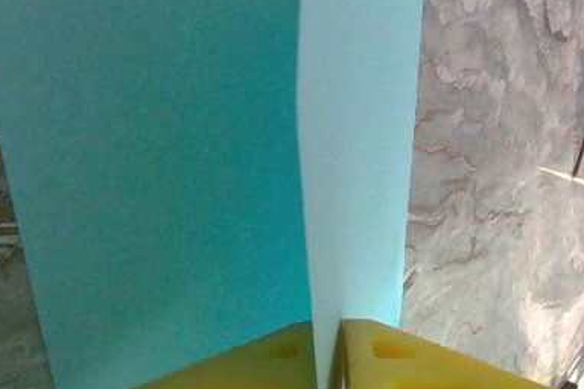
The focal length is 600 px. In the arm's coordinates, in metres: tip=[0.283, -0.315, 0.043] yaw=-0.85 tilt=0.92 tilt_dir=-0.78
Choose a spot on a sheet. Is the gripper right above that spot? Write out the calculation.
Sheet: pixel (152, 142)
Where the gripper would land: (241, 302)
Gap right in the picture ≈ -0.013 m
Gap up in the picture ≈ 0.034 m
Picture right, in the arm's axes = (cos(yaw), sin(yaw)) = (cos(-0.85), sin(-0.85)) = (0.660, -0.751)
Picture up, in the arm's axes = (-sin(yaw), cos(yaw)) = (0.751, 0.660)
Move = gap right * picture right + gap up * picture up = -0.013 * (0.660, -0.751) + 0.034 * (0.751, 0.660) = (0.017, 0.032) m
New position = tip + move = (0.283, -0.315) + (0.017, 0.032) = (0.300, -0.283) m
Length of the move = sqrt(0.017^2 + 0.032^2) = 0.036 m
Lined up (within 0.02 m)? 0.036 >= 0.02, so no
